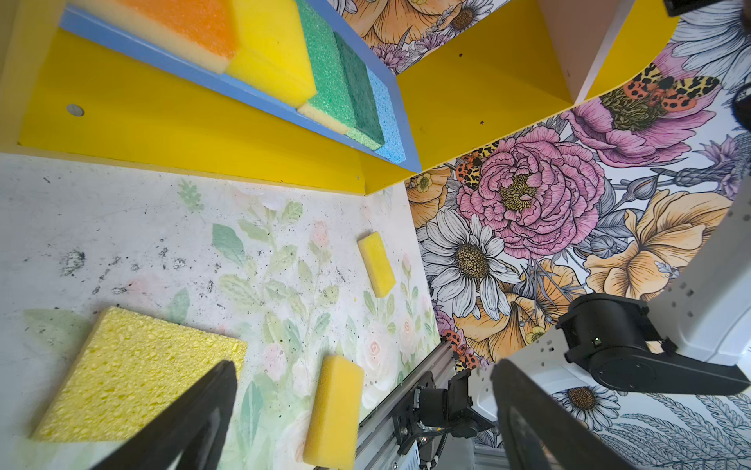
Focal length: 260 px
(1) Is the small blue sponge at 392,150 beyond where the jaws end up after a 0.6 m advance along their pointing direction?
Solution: no
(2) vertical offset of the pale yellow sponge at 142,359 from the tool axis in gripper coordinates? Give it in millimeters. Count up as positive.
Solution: -91
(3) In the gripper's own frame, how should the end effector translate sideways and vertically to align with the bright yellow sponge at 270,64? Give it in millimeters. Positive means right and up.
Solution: (-64, 99)
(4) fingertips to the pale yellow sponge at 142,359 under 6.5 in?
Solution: no
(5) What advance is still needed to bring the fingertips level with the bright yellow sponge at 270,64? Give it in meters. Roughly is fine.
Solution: 0.15
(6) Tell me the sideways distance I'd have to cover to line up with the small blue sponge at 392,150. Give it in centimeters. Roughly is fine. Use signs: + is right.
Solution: 4
